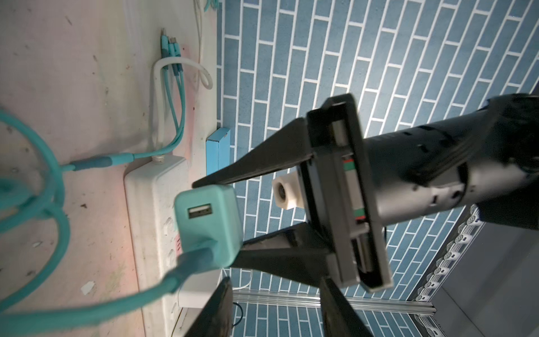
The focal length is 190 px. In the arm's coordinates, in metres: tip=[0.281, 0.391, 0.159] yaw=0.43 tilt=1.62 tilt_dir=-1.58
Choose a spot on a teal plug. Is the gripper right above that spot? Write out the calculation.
Teal plug: at (206, 211)
Where the gripper would land: (273, 282)
Offset right in the picture ≈ 0.016 m (as if seen from straight overhead; perspective puts the point's pixel left of the landing spot)
Offset up in the picture ≈ -0.027 m (as if seen from straight overhead; perspective puts the point's pixel above the landing spot)
Picture right, in the arm's axes = (cos(yaw), sin(yaw)) = (cos(0.43), sin(0.43)) = (0.909, 0.417)
Picture up, in the arm's axes = (-sin(yaw), cos(yaw)) = (-0.417, 0.909)
Move = offset right × picture right + offset up × picture up = 0.016 × (0.909, 0.417) + (-0.027) × (-0.417, 0.909) = (0.026, -0.018) m
New position = tip + move = (0.281, 0.391) + (0.026, -0.018) = (0.307, 0.373) m
Length of the move = √(0.026² + (-0.018)²) = 0.032 m
Lined up (within 0.02 m)? 0.032 ≥ 0.02, so no
